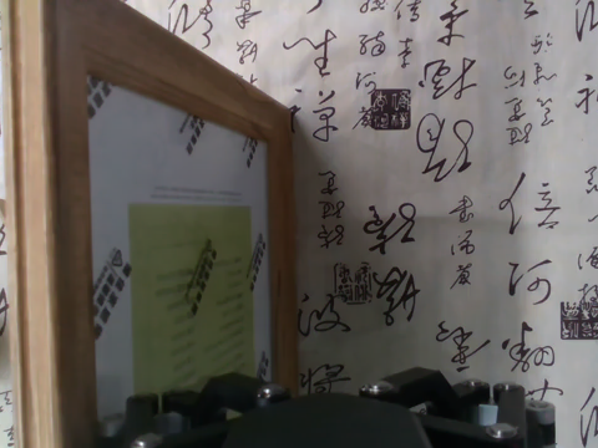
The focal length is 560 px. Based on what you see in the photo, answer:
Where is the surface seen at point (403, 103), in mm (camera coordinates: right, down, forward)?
(78, -91, 419)

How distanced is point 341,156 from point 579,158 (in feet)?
0.589

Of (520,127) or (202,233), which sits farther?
(520,127)

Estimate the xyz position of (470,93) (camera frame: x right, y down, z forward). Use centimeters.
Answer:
(12.9, -9.8, 41.6)

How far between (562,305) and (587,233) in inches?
2.27

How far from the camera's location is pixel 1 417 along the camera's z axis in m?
0.442

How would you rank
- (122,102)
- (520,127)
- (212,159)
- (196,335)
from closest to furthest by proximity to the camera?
(122,102) < (196,335) < (212,159) < (520,127)

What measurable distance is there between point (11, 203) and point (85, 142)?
0.030 meters

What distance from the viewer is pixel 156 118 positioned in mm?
240

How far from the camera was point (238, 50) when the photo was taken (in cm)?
42.3

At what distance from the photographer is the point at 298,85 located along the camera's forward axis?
42.2 centimetres

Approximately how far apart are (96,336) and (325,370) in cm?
25.6

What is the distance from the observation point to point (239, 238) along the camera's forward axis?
1.131 ft

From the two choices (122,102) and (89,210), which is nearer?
(89,210)

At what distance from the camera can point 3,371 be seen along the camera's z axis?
0.442 meters

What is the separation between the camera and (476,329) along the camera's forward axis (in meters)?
0.419

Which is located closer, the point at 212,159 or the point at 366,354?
the point at 212,159

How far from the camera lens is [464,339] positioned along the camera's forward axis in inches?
16.51

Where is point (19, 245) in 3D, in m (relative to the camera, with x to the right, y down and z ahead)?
(-0.082, 0.006, 0.173)

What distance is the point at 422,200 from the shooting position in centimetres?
41.8

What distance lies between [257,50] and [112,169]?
24.5cm

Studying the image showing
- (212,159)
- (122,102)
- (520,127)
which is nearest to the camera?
(122,102)
